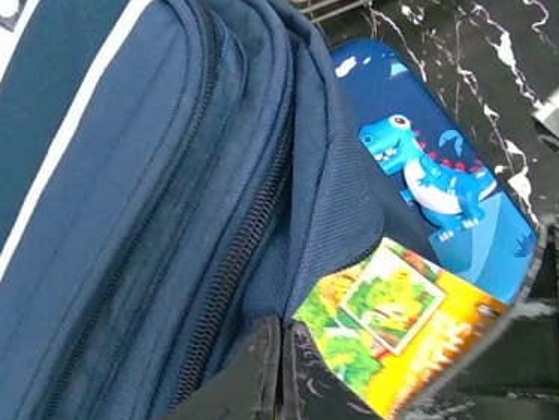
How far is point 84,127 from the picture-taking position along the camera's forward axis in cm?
20.0

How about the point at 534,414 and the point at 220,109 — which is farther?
the point at 534,414

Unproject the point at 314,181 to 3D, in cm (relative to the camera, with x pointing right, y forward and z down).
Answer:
(1.0, 15.9, -0.7)

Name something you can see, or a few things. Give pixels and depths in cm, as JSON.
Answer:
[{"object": "bright-blue dinosaur pencil case", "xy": [444, 183], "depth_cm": 38.9}, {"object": "navy fabric", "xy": [76, 189], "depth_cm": 19.3}]

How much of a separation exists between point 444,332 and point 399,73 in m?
0.236

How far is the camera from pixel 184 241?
0.601ft

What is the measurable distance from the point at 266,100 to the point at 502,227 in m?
0.254

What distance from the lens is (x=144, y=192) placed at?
17.9 cm

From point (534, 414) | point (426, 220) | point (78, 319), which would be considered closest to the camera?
point (78, 319)

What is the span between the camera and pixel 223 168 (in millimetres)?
185

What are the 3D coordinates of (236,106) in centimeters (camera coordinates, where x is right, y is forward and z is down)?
(-1.3, 18.7, -3.2)

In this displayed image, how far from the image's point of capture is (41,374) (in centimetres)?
17.8

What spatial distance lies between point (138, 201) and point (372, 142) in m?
0.248

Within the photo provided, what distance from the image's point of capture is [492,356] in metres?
0.232

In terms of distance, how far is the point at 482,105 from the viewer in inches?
17.73

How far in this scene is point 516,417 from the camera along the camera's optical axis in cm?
23.0

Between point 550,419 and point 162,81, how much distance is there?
0.641 ft
